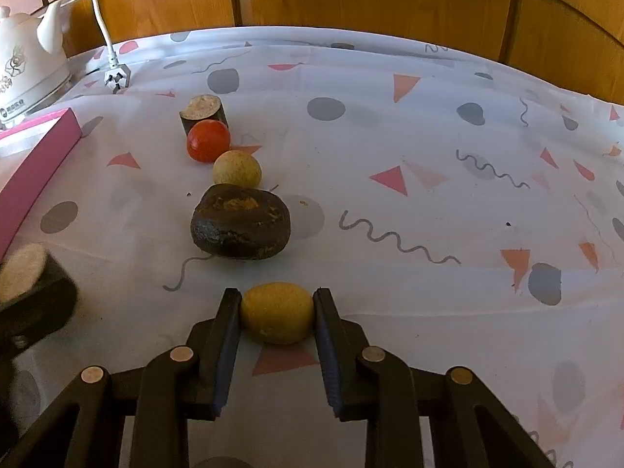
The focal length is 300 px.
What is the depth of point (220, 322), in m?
0.094
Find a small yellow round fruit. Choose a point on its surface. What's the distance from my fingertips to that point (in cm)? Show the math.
Where the fingertips would meet: at (278, 298), depth ≈ 12.9 cm
Small yellow round fruit: at (277, 314), depth ≈ 10.5 cm
Ahead = object depth − fingertip depth = 10.5 − 12.9 = -2.4 cm
Right of the fingertips ≈ -0.1 cm
Down from the fingertips ≈ -0.1 cm
Straight-line distance = √(ahead² + right² + down²) = √((-2.4)² + (-0.1)² + (-0.1)²) = 2.4 cm
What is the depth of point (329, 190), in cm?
17.3
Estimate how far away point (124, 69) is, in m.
0.299
